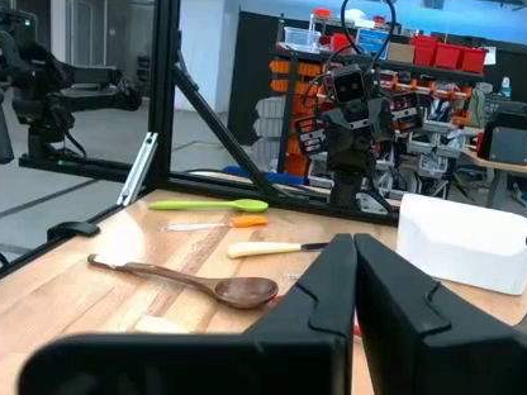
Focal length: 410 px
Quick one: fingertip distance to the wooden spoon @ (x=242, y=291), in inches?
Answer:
The wooden spoon @ (x=242, y=291) is 14.4 in away.
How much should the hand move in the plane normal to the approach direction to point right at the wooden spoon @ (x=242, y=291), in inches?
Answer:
Shift 3.4 in left and 8.5 in down.
